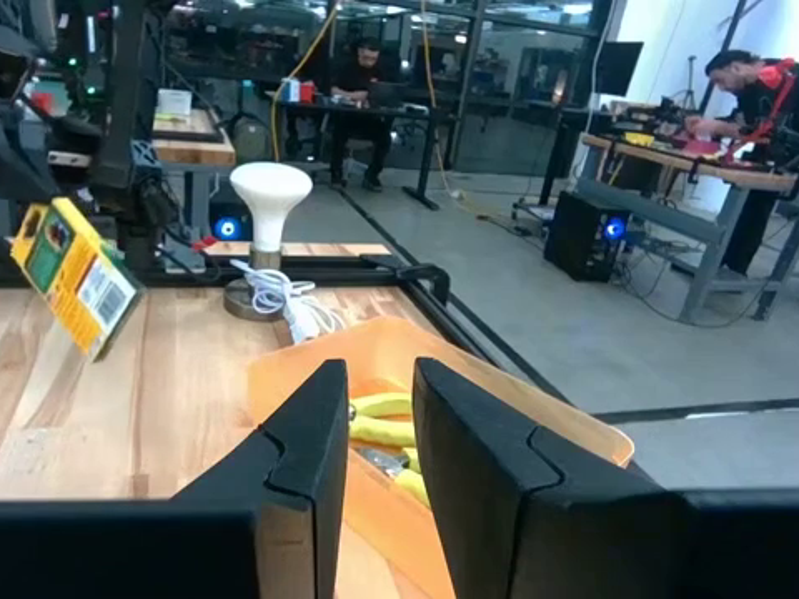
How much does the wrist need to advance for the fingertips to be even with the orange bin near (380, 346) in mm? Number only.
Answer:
399
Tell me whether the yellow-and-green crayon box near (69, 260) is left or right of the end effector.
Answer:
left
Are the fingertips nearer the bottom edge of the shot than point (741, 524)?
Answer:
no
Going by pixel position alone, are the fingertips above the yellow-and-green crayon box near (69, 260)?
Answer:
no
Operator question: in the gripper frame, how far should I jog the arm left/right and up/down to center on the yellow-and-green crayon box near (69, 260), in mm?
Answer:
188 to the left / 49 down
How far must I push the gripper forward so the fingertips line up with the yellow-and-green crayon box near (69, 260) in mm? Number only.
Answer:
245
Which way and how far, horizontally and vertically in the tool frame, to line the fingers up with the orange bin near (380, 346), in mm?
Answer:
31 to the right / 188 down
